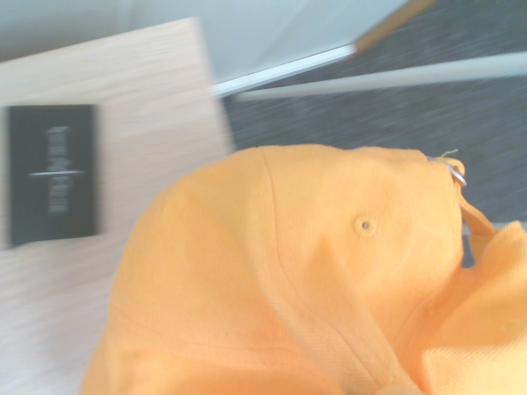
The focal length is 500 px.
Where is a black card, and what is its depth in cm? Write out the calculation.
Position in the image: (52, 137)
Opposite edges: (51, 106), (54, 239)
Span in pixels = √((54 - 51)² + (239 - 106)²) = 133 px
Actual span ≈ 9.3 cm
Depth = focal length × actual span / span in pixels = 500 × 9.3 / 133 = 35.0 cm
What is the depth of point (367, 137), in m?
1.231
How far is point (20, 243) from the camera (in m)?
0.350
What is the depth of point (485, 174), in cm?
133.8
